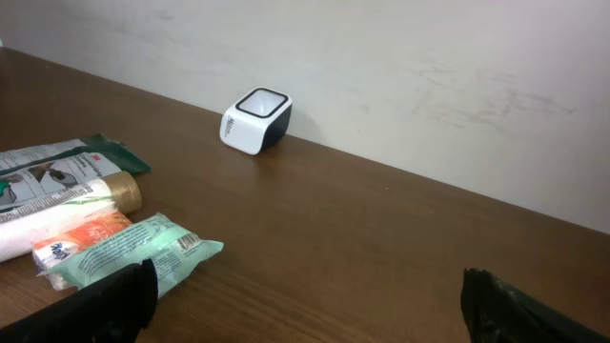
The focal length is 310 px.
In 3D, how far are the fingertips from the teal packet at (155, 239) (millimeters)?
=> 235 millimeters
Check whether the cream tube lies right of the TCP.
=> no
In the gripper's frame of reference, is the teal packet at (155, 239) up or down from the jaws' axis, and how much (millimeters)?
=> 105 millimeters down
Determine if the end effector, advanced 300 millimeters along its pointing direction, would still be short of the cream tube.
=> no
